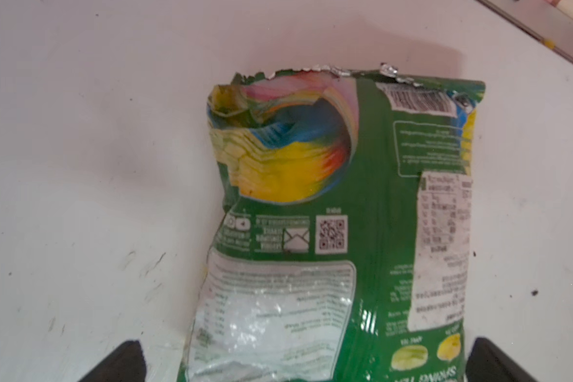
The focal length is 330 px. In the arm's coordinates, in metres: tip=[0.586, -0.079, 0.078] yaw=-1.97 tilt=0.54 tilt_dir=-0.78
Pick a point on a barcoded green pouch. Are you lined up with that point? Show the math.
Barcoded green pouch: at (323, 346)
Where the gripper would land: (285, 331)
Gap right in the image ≈ 0.016 m
Gap up in the image ≈ -0.009 m
Image right, in the arm's axes = (cos(yaw), sin(yaw)) = (cos(-1.97), sin(-1.97)) = (-0.389, -0.921)
Image up, in the arm's axes = (-sin(yaw), cos(yaw)) = (0.921, -0.389)
Move = gap right * image right + gap up * image up = 0.016 * (-0.389, -0.921) + (-0.009) * (0.921, -0.389) = (-0.015, -0.011) m
Goal = tip + move = (0.586, -0.079) + (-0.015, -0.011) = (0.571, -0.090) m
Length of the move = sqrt((-0.015)^2 + (-0.011)^2) = 0.019 m
Lined up (within 0.02 m)? 0.019 < 0.02, so yes
